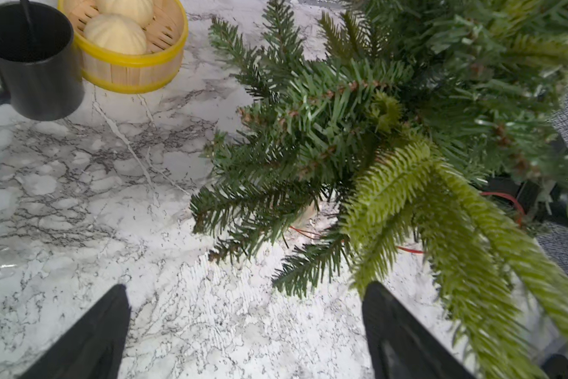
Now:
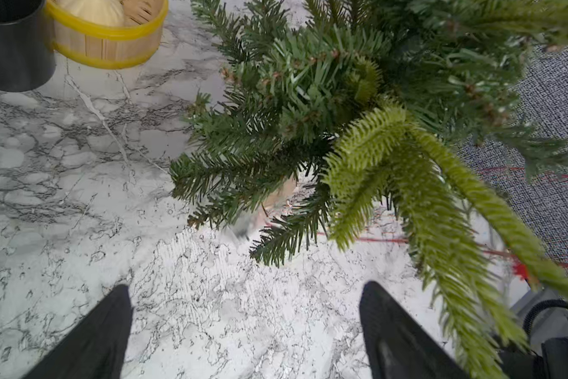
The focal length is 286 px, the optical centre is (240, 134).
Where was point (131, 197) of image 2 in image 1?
[155, 219]
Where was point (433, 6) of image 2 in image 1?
[454, 47]
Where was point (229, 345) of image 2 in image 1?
[253, 370]
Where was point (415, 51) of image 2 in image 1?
[439, 78]
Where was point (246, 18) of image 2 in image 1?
[263, 48]
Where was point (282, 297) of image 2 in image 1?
[307, 321]
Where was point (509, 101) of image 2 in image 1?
[545, 138]
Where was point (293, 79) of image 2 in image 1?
[310, 116]
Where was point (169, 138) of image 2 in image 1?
[191, 159]
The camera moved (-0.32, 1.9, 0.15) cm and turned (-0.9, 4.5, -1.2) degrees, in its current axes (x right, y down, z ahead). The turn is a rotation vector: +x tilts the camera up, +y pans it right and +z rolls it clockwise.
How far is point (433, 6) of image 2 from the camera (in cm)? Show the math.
In image 1: (454, 47)
Lens distortion: small, but non-square pixels can throw off triangulation
Depth by eye ≈ 13.6 cm
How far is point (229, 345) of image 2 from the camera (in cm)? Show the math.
In image 1: (253, 370)
Lens distortion: small, but non-square pixels can throw off triangulation
Depth by eye ≈ 30.0 cm
